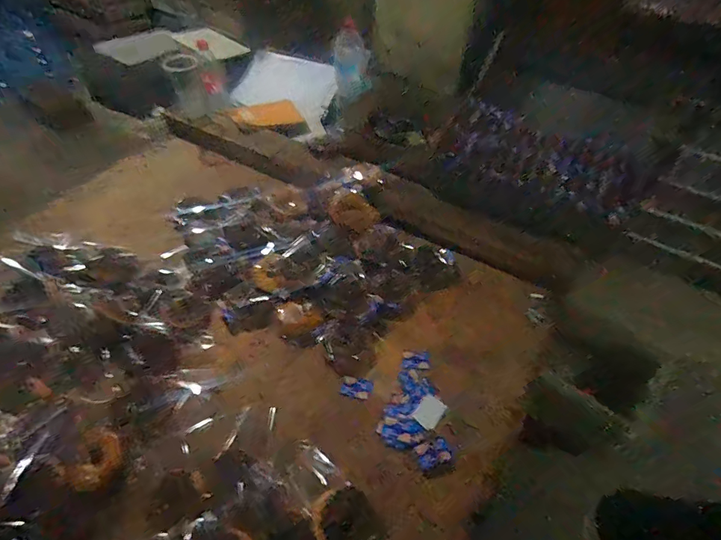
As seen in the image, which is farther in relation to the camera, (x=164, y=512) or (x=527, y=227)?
(x=527, y=227)

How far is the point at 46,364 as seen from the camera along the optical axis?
0.681 meters

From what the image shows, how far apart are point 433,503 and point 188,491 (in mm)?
362

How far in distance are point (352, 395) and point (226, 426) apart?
0.218 meters

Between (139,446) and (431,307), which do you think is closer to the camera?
(139,446)

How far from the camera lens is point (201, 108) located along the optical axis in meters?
1.225

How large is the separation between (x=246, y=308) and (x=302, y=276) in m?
0.127

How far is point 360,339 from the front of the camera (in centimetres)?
77.0

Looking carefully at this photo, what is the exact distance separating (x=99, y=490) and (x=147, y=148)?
0.894 m

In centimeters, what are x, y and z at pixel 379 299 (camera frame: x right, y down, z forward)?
(3.8, 6.0, 81.8)

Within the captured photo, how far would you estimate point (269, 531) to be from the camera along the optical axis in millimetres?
560

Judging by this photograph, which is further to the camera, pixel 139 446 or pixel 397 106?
pixel 397 106

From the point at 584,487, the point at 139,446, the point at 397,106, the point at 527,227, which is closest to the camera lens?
the point at 584,487

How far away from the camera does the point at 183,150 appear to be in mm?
1135

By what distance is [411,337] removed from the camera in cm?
79.2

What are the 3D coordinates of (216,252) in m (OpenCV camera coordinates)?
(-0.310, -0.037, 0.878)

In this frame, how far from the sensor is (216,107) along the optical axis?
123.1cm

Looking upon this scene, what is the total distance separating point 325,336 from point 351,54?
0.738m

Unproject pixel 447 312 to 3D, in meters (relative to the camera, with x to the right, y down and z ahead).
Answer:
(0.176, 0.087, 0.827)

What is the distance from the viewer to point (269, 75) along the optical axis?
4.536ft

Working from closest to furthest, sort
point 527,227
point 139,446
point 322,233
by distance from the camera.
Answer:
point 139,446 < point 527,227 < point 322,233

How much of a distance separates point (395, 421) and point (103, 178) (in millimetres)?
939

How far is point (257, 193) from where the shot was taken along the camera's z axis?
1.025 metres
